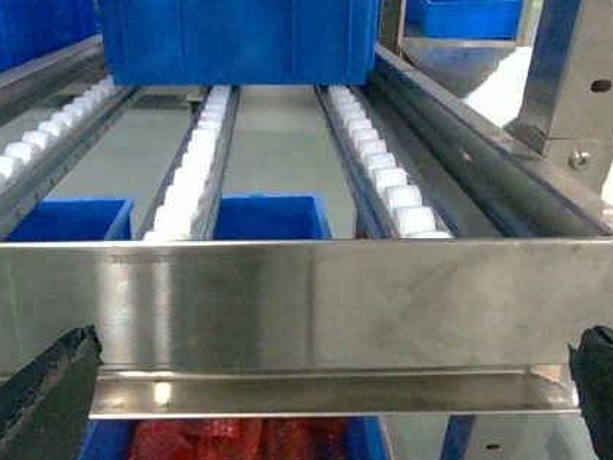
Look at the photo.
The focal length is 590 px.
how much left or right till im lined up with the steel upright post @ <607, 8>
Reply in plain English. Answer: The arm's lateral step to align the jaws with the steel upright post @ <607, 8> is 168 mm to the right.
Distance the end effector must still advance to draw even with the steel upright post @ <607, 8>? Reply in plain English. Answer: Looking down the gripper's axis, the fingertips are behind the steel upright post @ <607, 8> by 265 mm.
